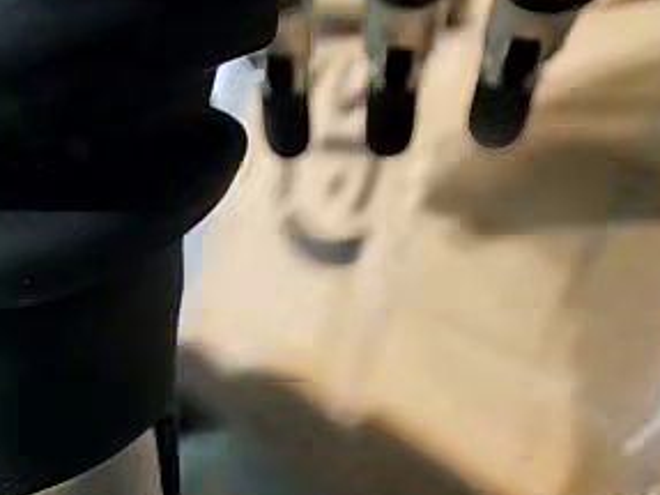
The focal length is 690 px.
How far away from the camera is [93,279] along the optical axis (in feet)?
0.204

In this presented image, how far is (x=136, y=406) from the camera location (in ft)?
0.247

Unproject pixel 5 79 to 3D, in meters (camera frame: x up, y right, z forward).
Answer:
(0.012, -0.024, 0.050)

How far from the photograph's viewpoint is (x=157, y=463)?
3.32 inches

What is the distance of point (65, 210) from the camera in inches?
2.33

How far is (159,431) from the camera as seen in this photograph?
0.271 feet

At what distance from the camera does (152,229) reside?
0.064 meters

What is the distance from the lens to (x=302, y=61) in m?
0.145

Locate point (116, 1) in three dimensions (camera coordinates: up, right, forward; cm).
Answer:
(1.9, -1.7, 5.3)

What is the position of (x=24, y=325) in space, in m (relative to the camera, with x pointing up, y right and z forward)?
(-0.007, -0.028, 0.062)

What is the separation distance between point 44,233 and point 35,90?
0.013 m

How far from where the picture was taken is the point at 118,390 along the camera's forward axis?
7.2 cm

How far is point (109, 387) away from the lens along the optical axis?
0.071 metres
